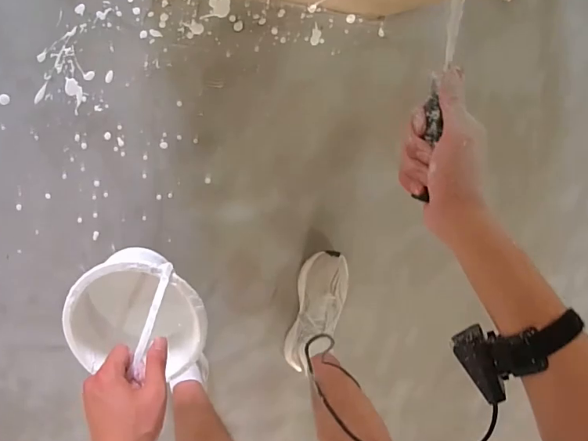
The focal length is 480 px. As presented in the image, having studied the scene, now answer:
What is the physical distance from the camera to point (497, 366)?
0.37 meters

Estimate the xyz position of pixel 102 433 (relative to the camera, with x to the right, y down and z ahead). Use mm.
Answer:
(-178, 189, 384)

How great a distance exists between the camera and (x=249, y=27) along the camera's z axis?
0.91m

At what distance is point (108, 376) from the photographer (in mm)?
409

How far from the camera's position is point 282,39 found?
0.93 meters

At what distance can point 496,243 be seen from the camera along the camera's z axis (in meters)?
0.35

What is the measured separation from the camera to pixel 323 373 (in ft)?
2.66

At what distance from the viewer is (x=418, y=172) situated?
40.1 cm

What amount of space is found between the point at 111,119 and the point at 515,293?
31.33 inches

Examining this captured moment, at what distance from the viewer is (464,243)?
36.7cm

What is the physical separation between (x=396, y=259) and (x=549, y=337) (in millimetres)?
818

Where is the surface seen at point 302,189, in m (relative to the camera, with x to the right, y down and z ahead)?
(0.017, -0.067, 1.045)

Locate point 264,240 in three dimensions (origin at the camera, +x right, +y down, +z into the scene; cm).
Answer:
(-6.3, 4.2, 104.2)

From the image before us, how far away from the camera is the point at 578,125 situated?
1.25 m
